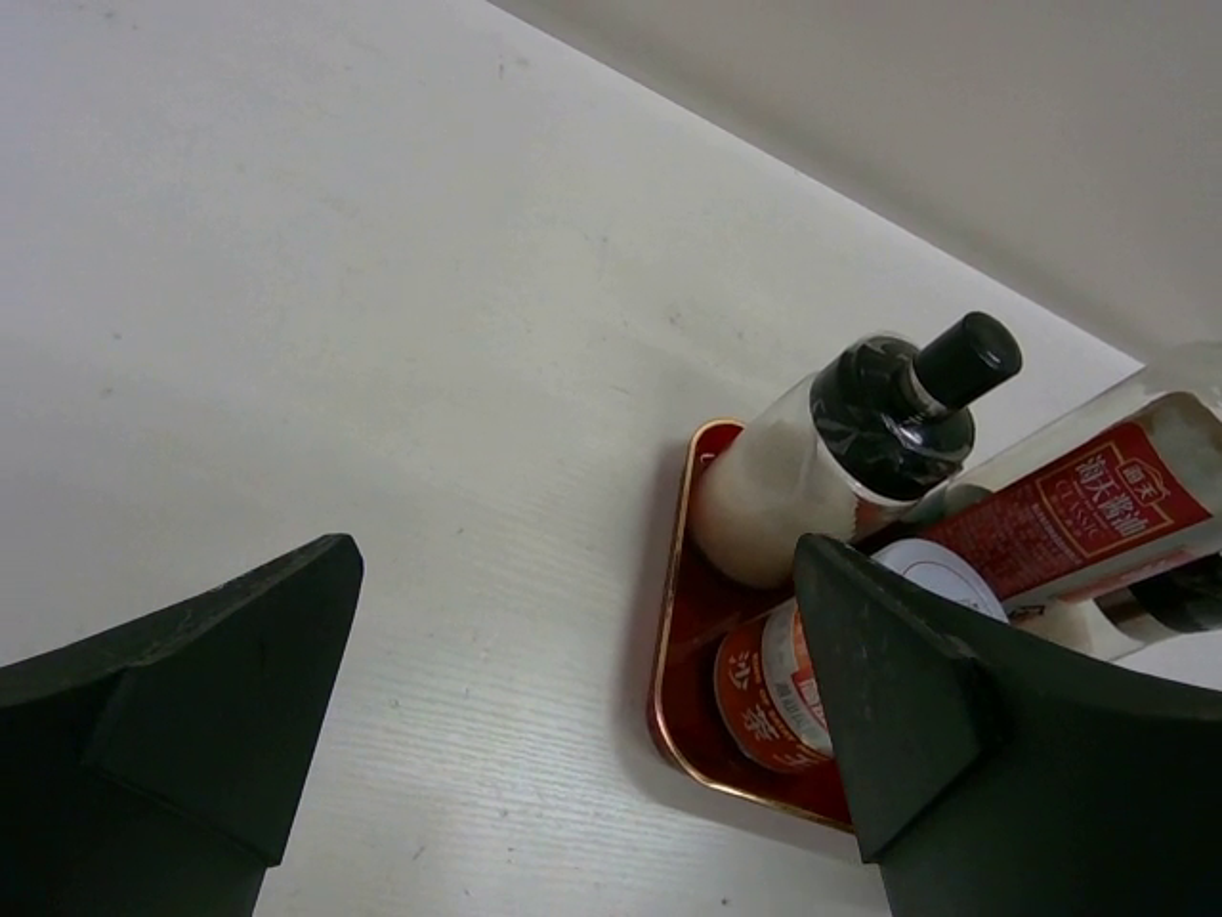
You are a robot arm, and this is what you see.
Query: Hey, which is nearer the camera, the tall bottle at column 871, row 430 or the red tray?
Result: tall bottle
